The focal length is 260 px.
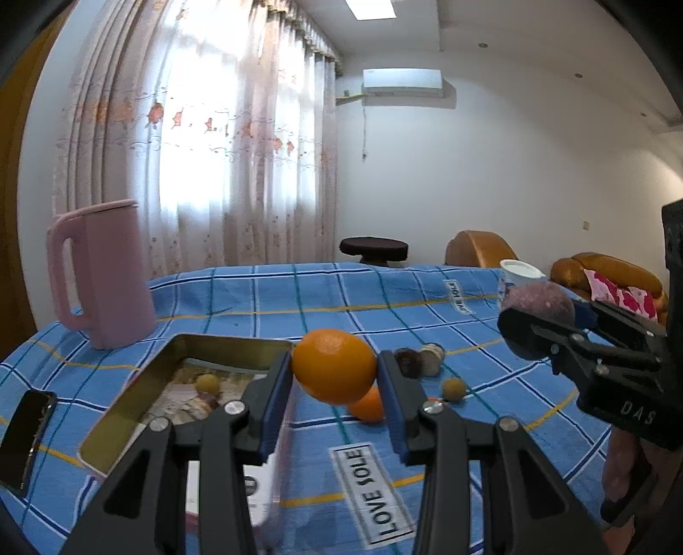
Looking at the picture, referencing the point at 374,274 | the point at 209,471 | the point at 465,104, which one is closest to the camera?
the point at 209,471

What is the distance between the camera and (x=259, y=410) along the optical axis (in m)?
0.077

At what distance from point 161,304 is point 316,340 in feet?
1.424

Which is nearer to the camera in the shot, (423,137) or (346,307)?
(346,307)

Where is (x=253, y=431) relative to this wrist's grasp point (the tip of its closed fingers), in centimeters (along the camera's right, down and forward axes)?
(-2.5, 0.8, -6.0)

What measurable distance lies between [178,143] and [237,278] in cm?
94.2

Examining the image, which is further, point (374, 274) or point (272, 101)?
point (272, 101)

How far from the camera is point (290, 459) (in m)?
0.175

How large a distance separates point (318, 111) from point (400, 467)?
2498 millimetres

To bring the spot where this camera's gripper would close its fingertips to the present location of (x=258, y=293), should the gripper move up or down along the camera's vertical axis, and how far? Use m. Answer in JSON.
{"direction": "up", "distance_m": 0.033}

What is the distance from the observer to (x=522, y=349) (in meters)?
0.116

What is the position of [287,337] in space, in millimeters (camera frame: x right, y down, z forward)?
(-66, 65, 361)

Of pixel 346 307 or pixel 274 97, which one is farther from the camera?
pixel 274 97

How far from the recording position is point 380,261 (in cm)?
218.4

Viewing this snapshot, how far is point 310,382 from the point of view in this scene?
0.107m

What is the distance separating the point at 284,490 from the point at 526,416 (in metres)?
0.248

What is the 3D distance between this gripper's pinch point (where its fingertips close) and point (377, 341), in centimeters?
23.7

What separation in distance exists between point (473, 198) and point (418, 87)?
122.9cm

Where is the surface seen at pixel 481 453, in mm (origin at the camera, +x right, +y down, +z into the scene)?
(46, 51, 61)

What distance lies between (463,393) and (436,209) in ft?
8.103

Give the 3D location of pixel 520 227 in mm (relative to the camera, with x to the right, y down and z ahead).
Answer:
(1895, -658, 2100)

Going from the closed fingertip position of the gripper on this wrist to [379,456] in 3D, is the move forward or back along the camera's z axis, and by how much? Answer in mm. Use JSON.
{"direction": "forward", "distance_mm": 50}

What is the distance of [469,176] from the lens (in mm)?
2136

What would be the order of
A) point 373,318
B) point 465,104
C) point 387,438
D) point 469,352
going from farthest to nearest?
point 465,104, point 373,318, point 469,352, point 387,438

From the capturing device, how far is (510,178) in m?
1.995

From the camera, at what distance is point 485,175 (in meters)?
2.078

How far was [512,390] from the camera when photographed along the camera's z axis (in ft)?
0.787
